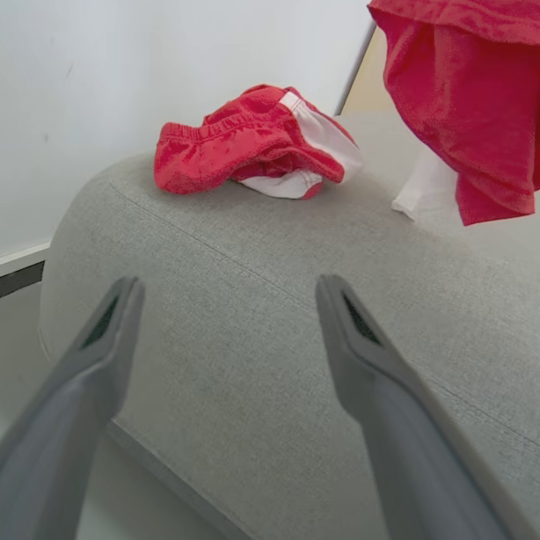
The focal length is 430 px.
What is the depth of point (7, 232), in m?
0.627
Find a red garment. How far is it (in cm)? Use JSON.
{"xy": [267, 142], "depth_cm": 35.4}
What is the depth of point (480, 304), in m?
0.332
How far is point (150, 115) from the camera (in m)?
0.758
